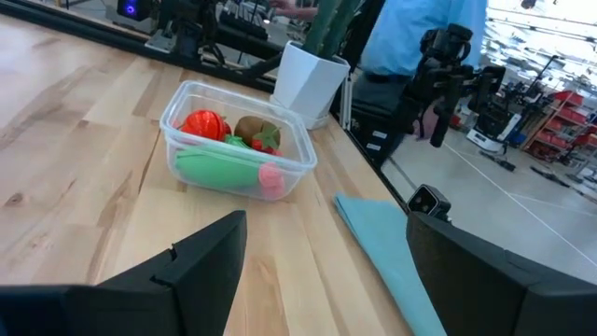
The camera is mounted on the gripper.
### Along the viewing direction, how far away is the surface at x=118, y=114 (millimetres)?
Roughly 410 millimetres from the viewpoint.

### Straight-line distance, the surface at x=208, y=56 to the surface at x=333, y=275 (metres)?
My estimate is 0.625 metres.

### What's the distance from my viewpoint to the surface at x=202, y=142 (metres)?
About 0.309 metres from the camera.

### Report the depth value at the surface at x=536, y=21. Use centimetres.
The surface at x=536, y=21 sits about 385.0 centimetres away.

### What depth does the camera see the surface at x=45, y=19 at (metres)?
The surface at x=45, y=19 sits about 0.569 metres away.

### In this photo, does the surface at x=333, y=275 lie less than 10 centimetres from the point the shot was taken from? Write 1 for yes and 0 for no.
0

